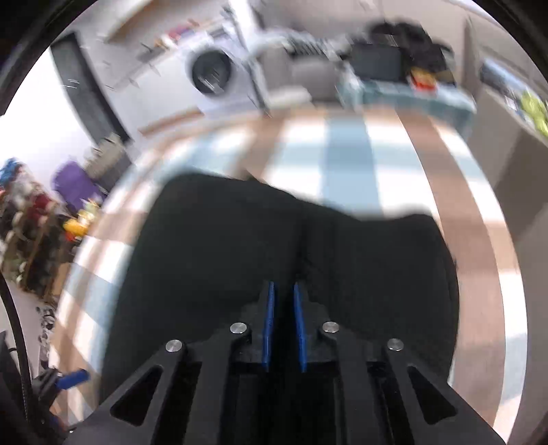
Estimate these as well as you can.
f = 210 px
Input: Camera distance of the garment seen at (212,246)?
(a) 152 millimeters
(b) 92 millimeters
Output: a
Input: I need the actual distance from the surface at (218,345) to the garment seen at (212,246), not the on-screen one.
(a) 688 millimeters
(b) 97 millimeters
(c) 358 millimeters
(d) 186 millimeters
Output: b
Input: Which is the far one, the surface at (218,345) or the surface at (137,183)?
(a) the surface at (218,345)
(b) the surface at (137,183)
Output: b
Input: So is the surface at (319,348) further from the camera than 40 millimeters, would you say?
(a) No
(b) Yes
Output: b
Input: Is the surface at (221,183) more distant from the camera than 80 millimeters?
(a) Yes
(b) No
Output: a
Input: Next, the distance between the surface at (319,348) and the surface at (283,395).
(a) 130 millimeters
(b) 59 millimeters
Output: b
